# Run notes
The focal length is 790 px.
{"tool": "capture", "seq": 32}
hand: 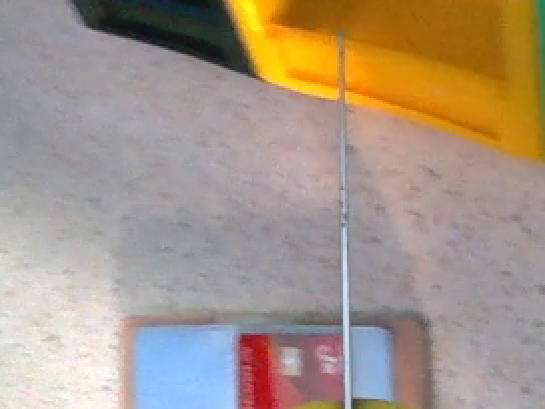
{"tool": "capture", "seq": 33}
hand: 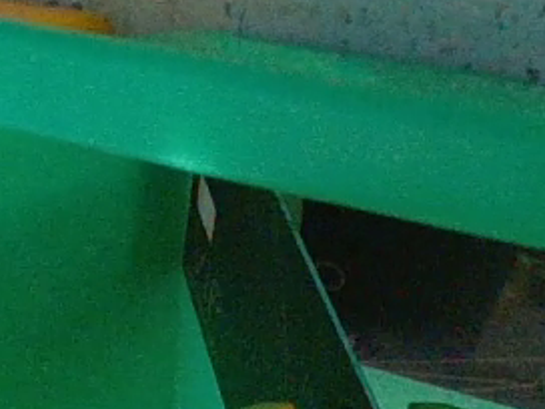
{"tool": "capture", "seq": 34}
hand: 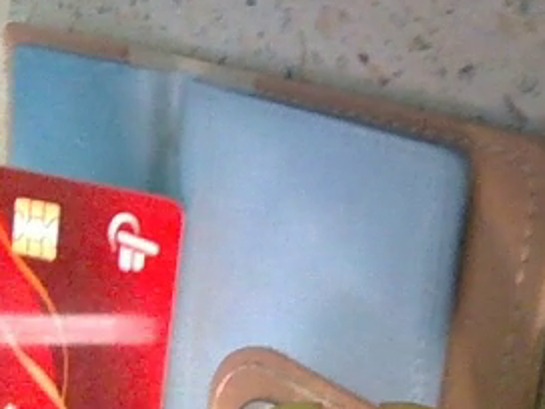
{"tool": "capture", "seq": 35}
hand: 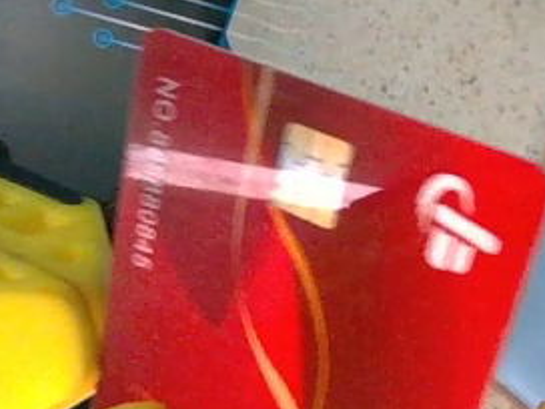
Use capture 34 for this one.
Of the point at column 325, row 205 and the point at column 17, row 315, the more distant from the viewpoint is the point at column 17, row 315.
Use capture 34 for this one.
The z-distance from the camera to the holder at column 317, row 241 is 11.6 cm.
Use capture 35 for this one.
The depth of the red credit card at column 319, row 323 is 9.3 cm.
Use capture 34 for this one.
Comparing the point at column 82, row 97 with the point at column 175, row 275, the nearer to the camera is the point at column 175, row 275.
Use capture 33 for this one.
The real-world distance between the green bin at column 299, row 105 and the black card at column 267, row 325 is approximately 6.5 cm.
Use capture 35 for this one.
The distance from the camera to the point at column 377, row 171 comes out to 8.4 cm.
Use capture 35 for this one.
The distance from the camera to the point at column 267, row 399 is 10.1 cm.
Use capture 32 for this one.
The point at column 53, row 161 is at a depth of 43.8 cm.
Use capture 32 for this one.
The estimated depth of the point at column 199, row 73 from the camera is 37.4 cm.
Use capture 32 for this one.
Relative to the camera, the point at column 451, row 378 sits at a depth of 28.2 cm.
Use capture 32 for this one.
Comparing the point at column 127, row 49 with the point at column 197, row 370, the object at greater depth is the point at column 127, row 49.
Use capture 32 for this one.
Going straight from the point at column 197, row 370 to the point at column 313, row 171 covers 10.0 cm.
